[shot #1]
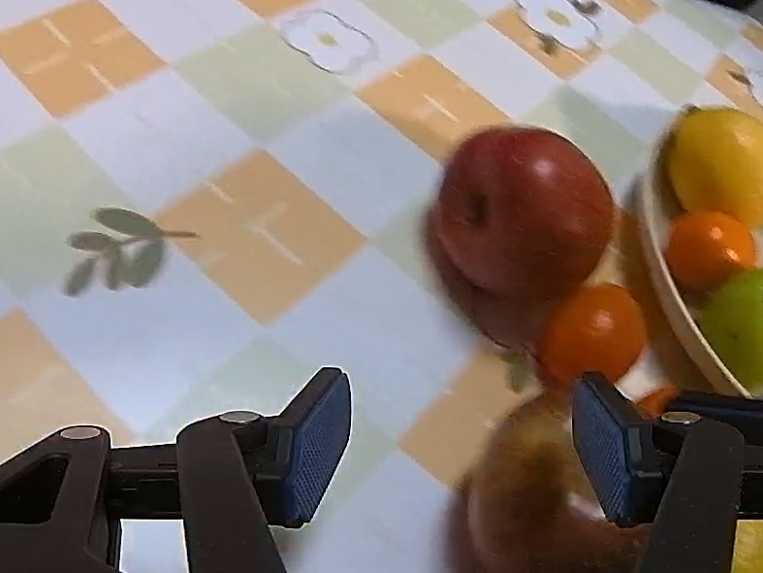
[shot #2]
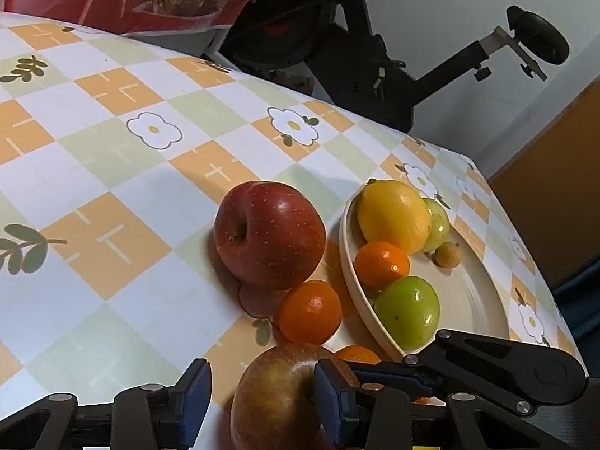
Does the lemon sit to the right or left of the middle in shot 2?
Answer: right
